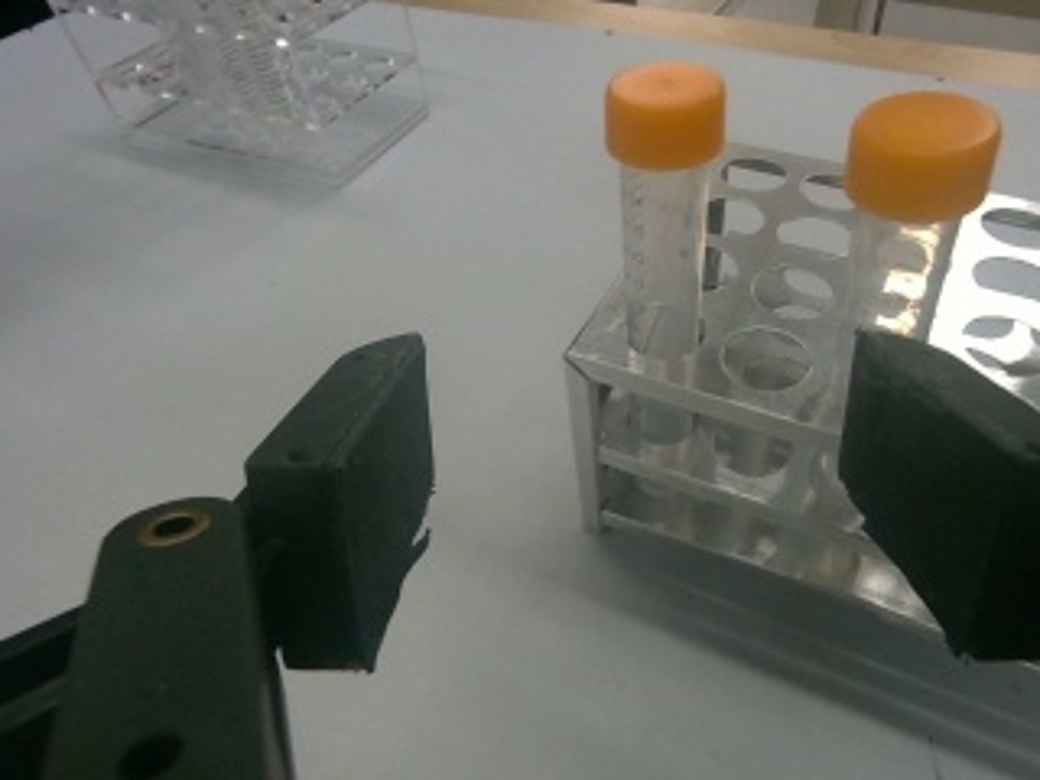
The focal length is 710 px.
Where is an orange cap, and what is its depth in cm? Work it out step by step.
Pixel: (924, 134)
Opposite edges: (849, 147), (994, 165)
Span in pixels = sqrt((994 - 849)^2 + (165 - 147)^2) = 146 px
True span ≈ 2.0 cm
Depth = focal length * true span / span in pixels = 710 * 2.0 / 146 = 9.7 cm
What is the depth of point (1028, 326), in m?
0.153
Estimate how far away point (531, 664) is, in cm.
18.4
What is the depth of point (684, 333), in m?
0.153
